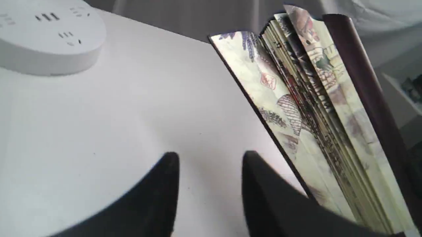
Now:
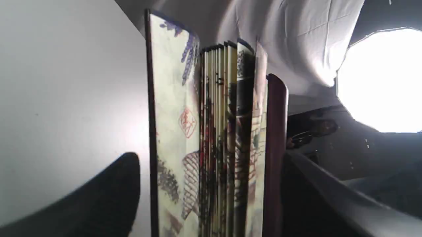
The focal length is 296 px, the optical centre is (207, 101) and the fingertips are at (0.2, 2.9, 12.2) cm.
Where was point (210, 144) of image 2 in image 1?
[295, 86]
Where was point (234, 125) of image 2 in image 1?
[300, 65]
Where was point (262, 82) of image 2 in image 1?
[304, 26]
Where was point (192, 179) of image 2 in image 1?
[291, 111]
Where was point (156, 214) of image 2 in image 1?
[273, 136]
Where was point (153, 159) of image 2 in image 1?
[254, 108]
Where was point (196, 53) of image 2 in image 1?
[253, 39]
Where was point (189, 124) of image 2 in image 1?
[270, 81]
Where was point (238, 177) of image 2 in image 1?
[321, 94]
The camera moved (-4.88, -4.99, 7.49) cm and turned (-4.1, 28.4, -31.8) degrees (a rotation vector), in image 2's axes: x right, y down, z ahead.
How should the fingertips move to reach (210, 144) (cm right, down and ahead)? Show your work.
In image 1: (295, 86)
Lens distortion: small
Without the rotation = (295, 86) rotated by (4.1, -28.4, 31.8) degrees = (153, 74)
Disparity in y = 74 - 144 = -70 px
Pixels from centre = 74 - 101 = -27 px
Depth = (focal length × move down - pixels from centre × move ahead) / disparity = (296 × (-4.99) - (-27) × 7.49) / (-70) = (-1477.04 - (-202.23)) / (-70) = -1274.81 / (-70) = 18.2 cm
Right of the camera = (x - centre x) × depth / focal length = (210 - 207) × 18.2 / 296 = 0.2 cm
Down from the camera = (y - centre y) × depth / focal length = (144 - 101) × 18.2 / 296 = 2.6 cm
Offset = (right, down, depth) - fingertips = (0.2, 2.6, 18.2) - (0.2, 2.9, 12.2) = (0.0, -0.3, 6.0) cm
Between the fingers? no
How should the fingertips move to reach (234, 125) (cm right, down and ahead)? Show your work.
In image 1: (300, 65)
Lens distortion: small
Without the rotation = (300, 65) rotated by (4.1, -28.4, 31.8) degrees = (168, 59)
Disparity in x = 168 - 234 = -66 px
Pixels from centre = 168 - 207 = -39 px
Depth = (focal length × move right - pixels from centre × move ahead) / disparity = (296 × (-4.88) - (-39) × 7.49) / (-66) = (-1444.48 - (-292.11)) / (-66) = -1152.37 / (-66) = 17.5 cm
Right of the camera = (x - centre x) × depth / focal length = (234 - 207) × 17.5 / 296 = 1.6 cm
Down from the camera = (y - centre y) × depth / focal length = (125 - 101) × 17.5 / 296 = 1.4 cm
Offset = (right, down, depth) - fingertips = (1.6, 1.4, 17.5) - (0.2, 2.9, 12.2) = (1.4, -1.5, 5.3) cm
Between the fingers? no
